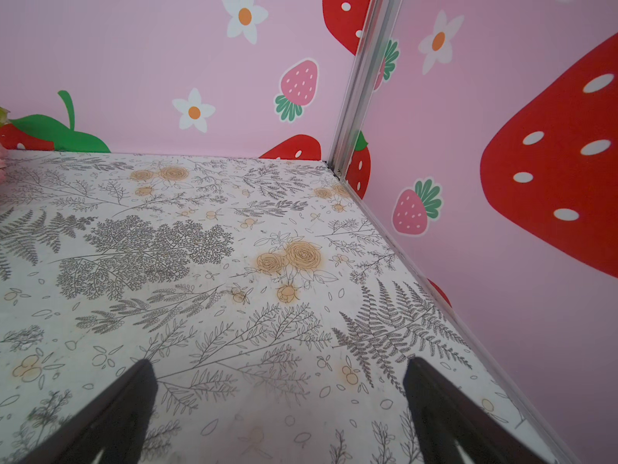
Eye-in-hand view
Looking through the camera, point (371, 333) is about 24.1cm away.
The distance from the camera to point (533, 260) comes out to 26.8cm.
Checking point (294, 241) against point (434, 103), the one with less depth is point (294, 241).
The z-distance from the camera to point (310, 183) is 42.7cm.
